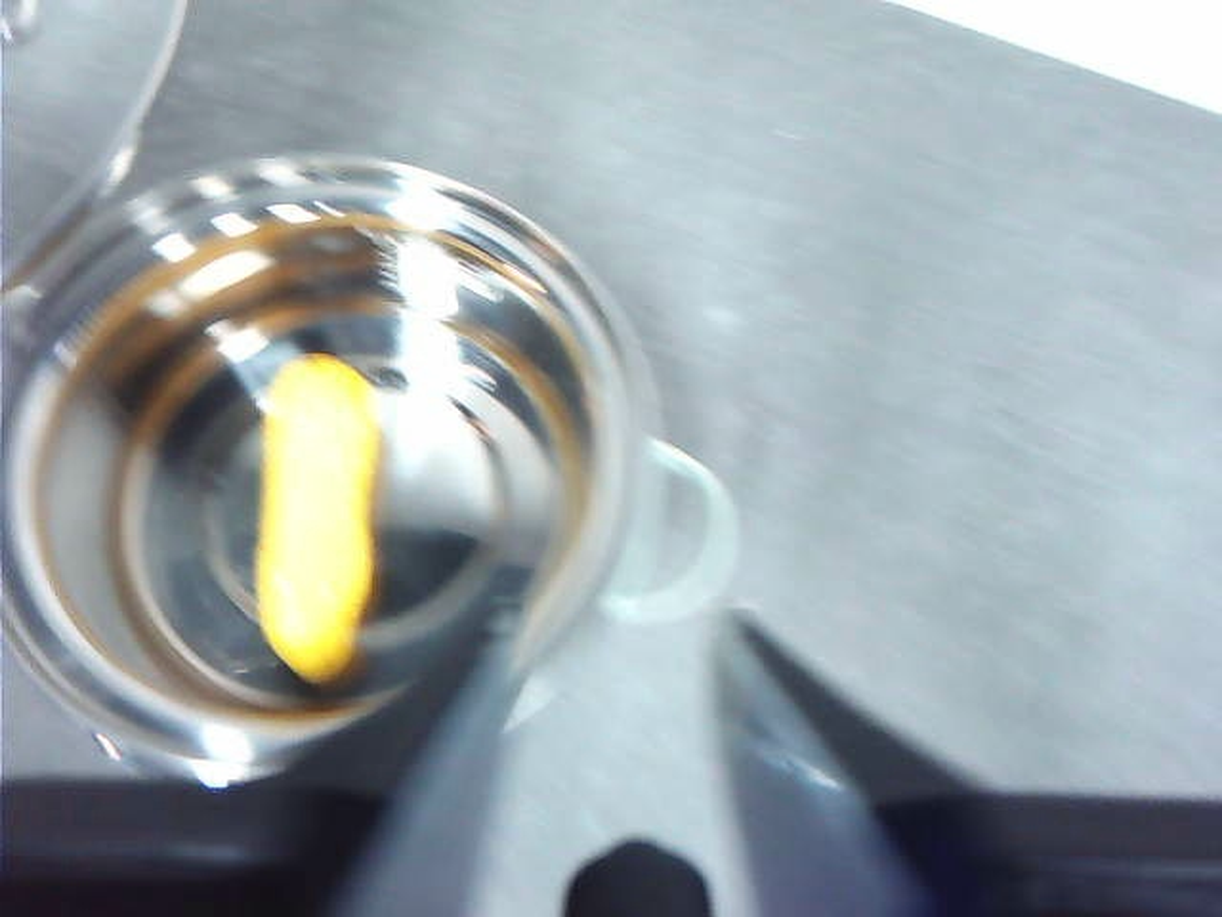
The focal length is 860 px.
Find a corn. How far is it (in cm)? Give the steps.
Location: (319, 518)
Edges: (309, 682), (326, 356)
Size in the image = √((326 − 309)² + (682 − 356)²) = 326 px
Actual size ≈ 13.8 cm
Distance from the camera = focal length × actual size ÷ size in the image = 860 × 13.8 ÷ 326 = 36.4 cm
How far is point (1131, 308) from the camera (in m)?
0.565
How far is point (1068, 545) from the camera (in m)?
0.506
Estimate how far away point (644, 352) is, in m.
0.503
